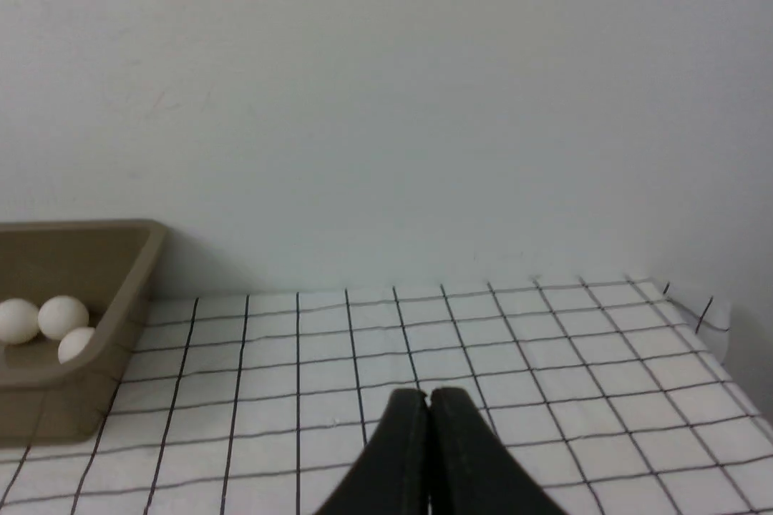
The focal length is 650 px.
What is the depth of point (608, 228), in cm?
60.1
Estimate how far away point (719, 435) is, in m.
0.397
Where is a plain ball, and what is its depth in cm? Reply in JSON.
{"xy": [13, 317], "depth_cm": 49.5}
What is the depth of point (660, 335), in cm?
49.8
